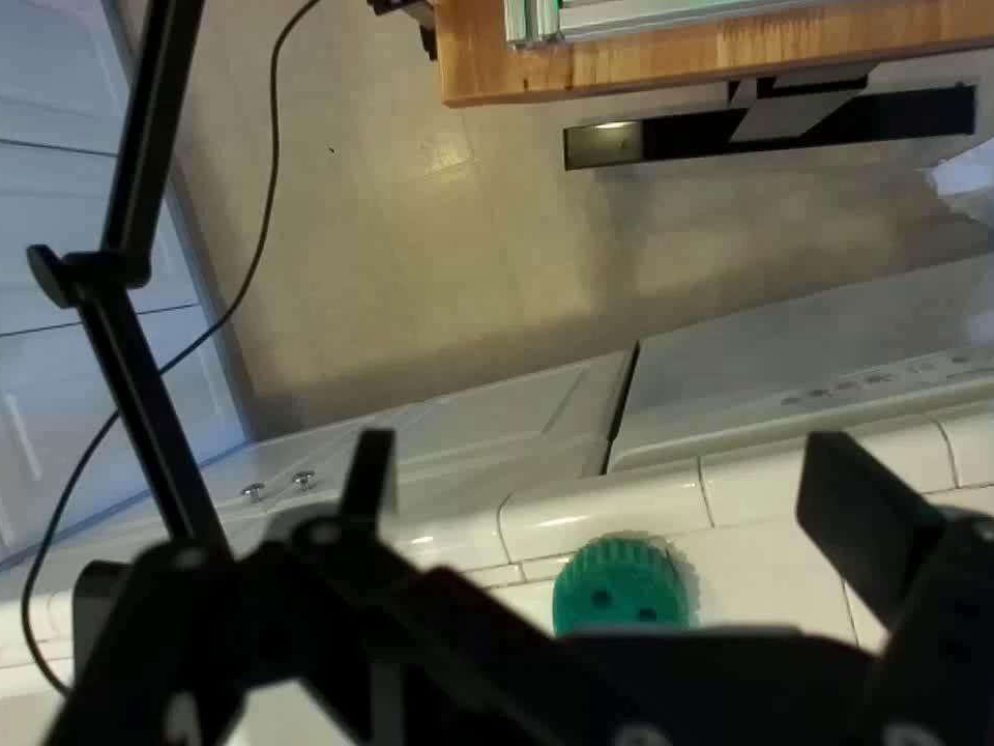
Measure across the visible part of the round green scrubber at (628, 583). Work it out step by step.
Physical span ≈ 9.1 cm
Edge pixels: (554, 587), (680, 581)
Span in pixels = √((680 − 554)² + (587 − 581)²) = 126 px
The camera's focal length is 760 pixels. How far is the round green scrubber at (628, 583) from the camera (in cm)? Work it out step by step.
Distance from the camera = focal length × physical span / span in pixels = 760 × 9.1 / 126 = 54.9 cm
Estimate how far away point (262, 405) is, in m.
1.780
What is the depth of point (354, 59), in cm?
157.6
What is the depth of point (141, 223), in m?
0.477
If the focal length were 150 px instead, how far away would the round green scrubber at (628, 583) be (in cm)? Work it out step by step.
Distance from the camera = focal length × physical span / span in pixels = 150 × 9.1 / 126 = 10.8 cm
